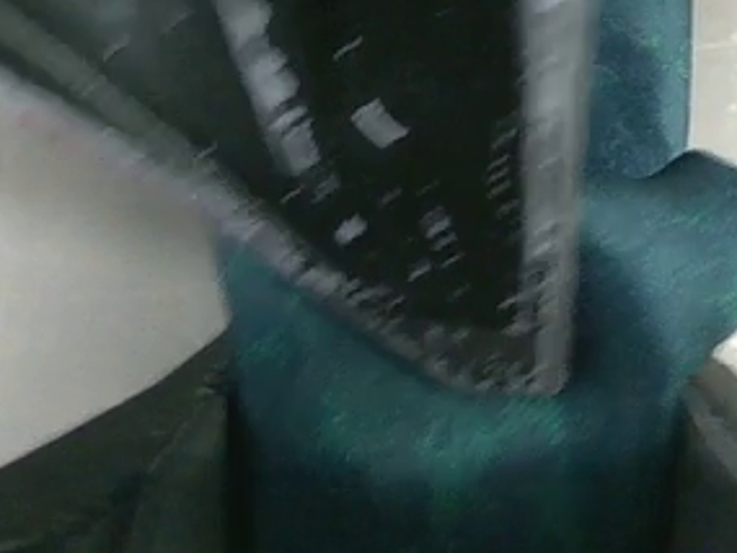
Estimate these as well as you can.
measured depth of the surface at (611, 264) - 0.10 meters
distance from the surface at (143, 148) to the surface at (115, 394) - 0.09 meters
the surface at (122, 352) depth (from camera) - 0.16 meters
depth offset the surface at (115, 394) relative to the surface at (683, 272) - 0.06 meters
larger camera distance the surface at (143, 148) or the surface at (86, 303) - the surface at (86, 303)
the surface at (277, 107) depth value - 0.08 meters
range the surface at (277, 107) to the surface at (86, 303) - 0.09 meters
